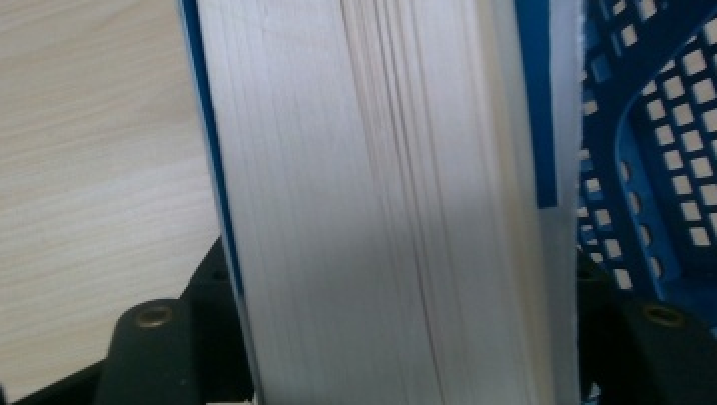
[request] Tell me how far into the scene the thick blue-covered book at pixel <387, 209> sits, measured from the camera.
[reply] Estimated at 2.6in.
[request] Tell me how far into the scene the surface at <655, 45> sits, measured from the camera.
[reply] Estimated at 7.3in.
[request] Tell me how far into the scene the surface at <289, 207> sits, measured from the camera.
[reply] Estimated at 2.6in.
